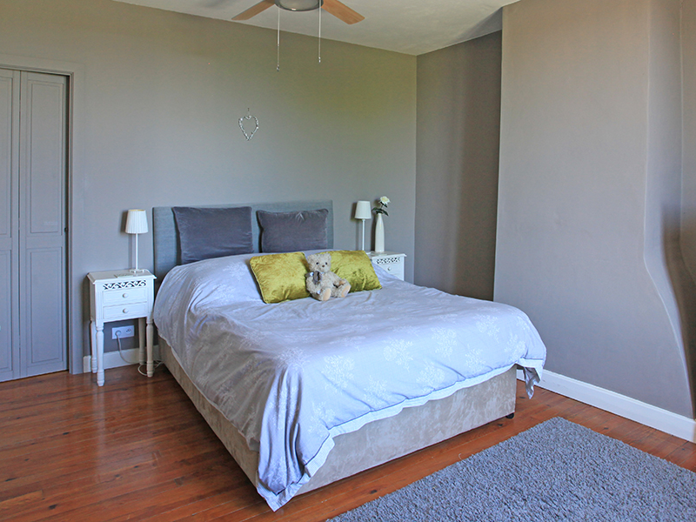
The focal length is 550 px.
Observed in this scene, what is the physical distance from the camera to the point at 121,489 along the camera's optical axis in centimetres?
233

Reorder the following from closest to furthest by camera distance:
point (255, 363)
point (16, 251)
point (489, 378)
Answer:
1. point (255, 363)
2. point (489, 378)
3. point (16, 251)

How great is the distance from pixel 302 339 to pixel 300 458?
1.75ft

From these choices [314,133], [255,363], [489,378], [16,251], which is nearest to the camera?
[255,363]

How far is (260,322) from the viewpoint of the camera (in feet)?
9.23

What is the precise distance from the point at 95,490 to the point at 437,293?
7.11 feet

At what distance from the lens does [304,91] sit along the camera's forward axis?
4.52 meters

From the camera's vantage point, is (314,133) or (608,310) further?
(314,133)

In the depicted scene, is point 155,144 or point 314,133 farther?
point 314,133

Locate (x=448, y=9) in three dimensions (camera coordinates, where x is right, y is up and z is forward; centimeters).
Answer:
(69, 172, 378)

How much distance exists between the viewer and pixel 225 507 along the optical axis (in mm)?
2220

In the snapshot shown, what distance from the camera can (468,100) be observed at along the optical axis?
4574mm

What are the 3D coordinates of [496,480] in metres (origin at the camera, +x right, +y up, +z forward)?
(0.66, -0.98, 2.46)

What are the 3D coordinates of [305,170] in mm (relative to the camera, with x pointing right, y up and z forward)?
(-355, 753, 4591)

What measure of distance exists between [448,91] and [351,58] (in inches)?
34.8

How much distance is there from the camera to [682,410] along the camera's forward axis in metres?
2.96

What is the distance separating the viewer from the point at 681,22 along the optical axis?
318 centimetres

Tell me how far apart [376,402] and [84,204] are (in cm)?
252

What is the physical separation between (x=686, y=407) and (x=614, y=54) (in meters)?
1.98

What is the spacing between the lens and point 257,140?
4.32 metres

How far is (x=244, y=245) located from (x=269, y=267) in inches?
27.5

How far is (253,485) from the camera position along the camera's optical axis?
2382 millimetres

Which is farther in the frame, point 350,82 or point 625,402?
point 350,82
